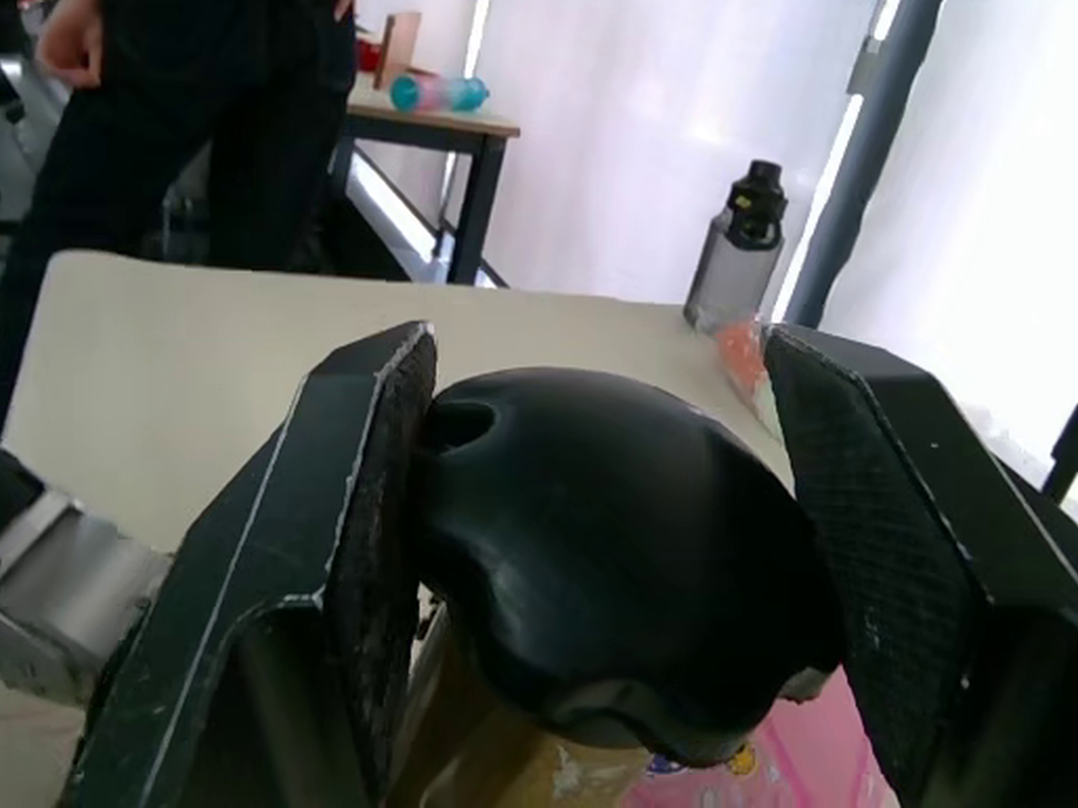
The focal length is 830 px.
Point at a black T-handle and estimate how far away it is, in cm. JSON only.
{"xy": [615, 559], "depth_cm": 7.0}
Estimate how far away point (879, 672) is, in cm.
7.0
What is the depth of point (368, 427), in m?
0.073
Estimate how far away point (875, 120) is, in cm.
103.6
